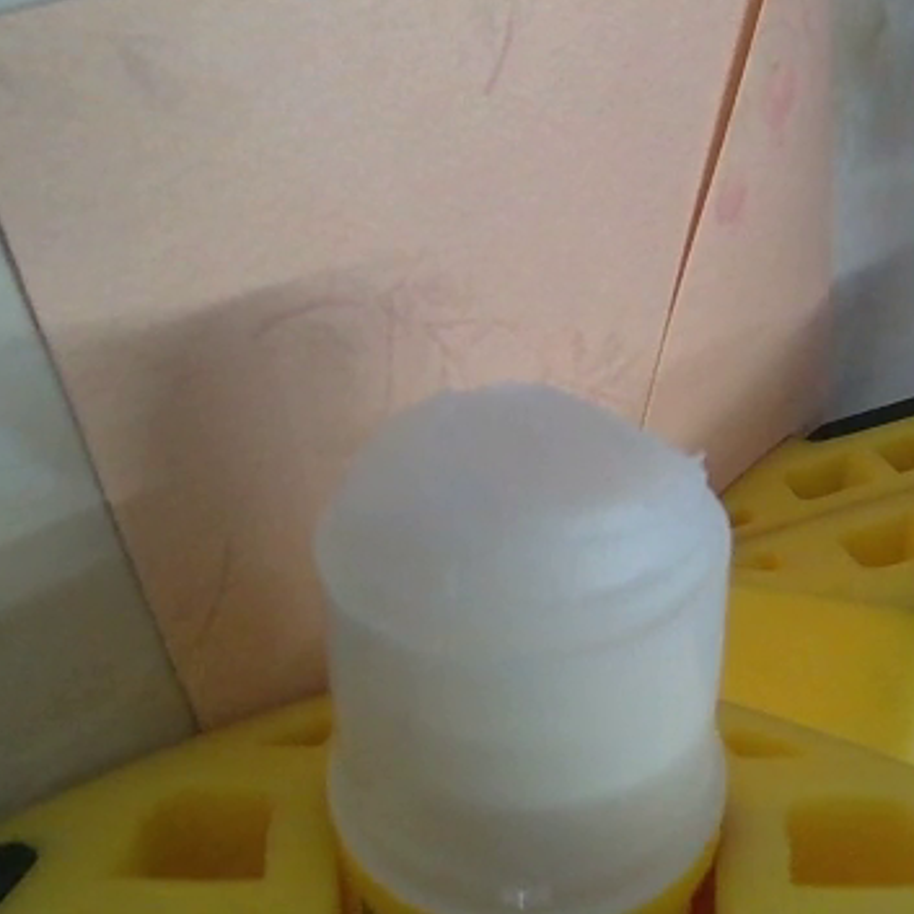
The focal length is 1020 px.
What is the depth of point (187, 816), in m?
0.073
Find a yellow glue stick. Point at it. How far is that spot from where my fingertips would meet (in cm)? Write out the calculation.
Where the fingertips would meet: at (530, 745), depth: about 9.4 cm
Yellow glue stick: at (524, 651), depth: about 4.8 cm
Ahead = object depth - fingertip depth = 4.8 - 9.4 = -4.6 cm
Right of the fingertips: about -0.1 cm
Down from the fingertips: about -2.1 cm
Distance = sqrt(ahead^2 + right^2 + down^2) = sqrt((-4.6)^2 + (-0.1)^2 + (-2.1)^2) = 5.1 cm
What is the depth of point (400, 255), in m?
0.086
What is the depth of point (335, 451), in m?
0.085
